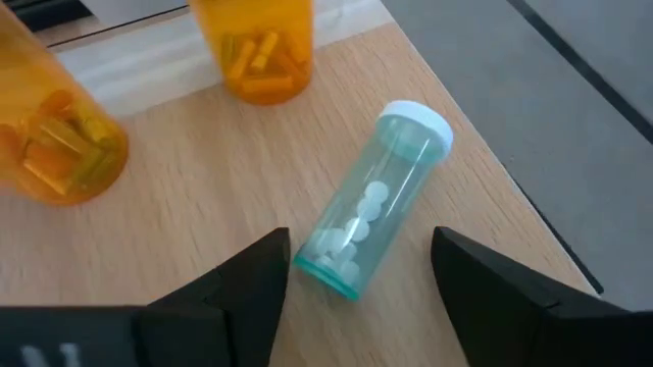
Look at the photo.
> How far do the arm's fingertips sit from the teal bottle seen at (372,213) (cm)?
1.0 centimeters
